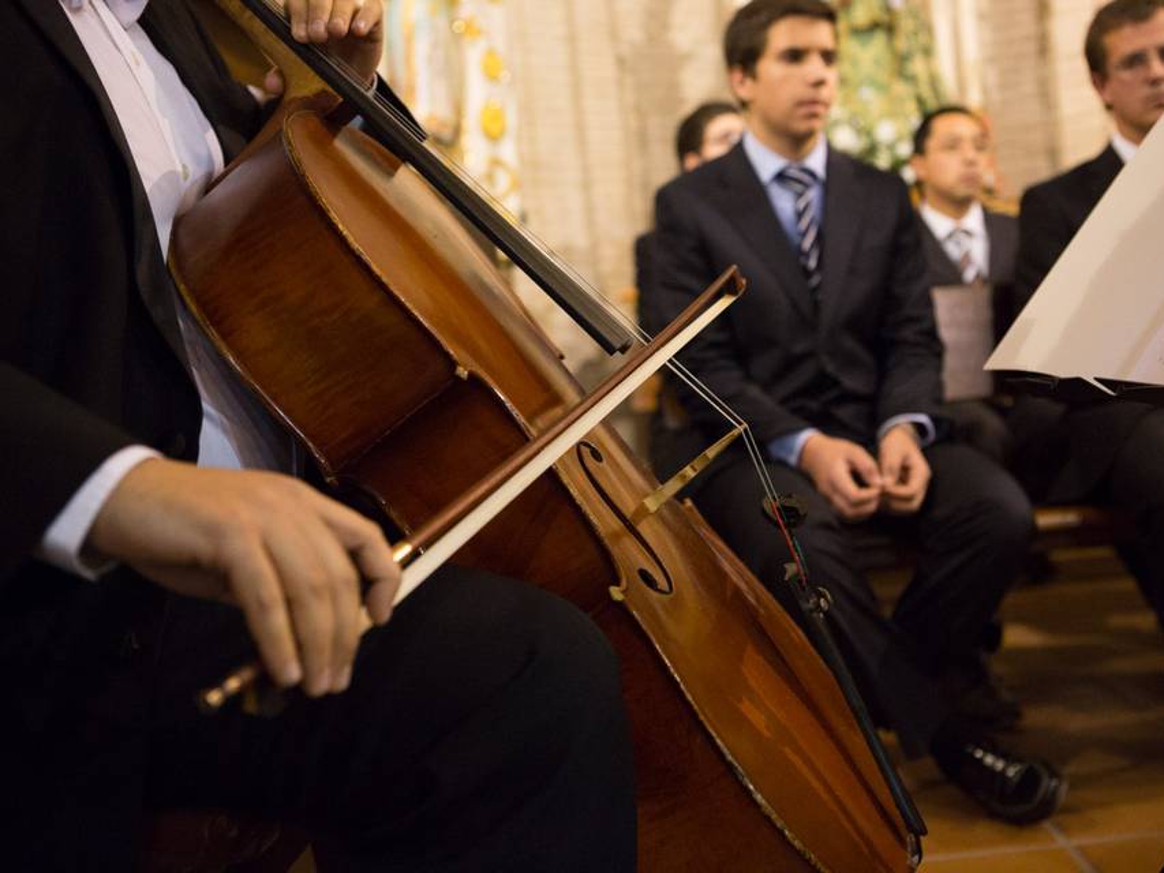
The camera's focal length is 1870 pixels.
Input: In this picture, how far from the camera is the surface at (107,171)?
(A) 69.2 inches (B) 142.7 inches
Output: (A) 69.2 inches
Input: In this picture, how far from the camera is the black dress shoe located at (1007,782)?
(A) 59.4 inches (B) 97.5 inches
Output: (B) 97.5 inches
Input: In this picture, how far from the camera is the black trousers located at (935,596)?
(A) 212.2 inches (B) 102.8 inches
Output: (B) 102.8 inches
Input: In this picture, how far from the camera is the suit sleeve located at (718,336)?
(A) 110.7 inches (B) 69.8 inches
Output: (A) 110.7 inches
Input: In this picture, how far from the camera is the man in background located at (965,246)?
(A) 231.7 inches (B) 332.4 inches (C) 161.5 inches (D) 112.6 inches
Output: (C) 161.5 inches
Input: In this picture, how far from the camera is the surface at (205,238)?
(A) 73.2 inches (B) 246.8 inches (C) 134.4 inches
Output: (A) 73.2 inches
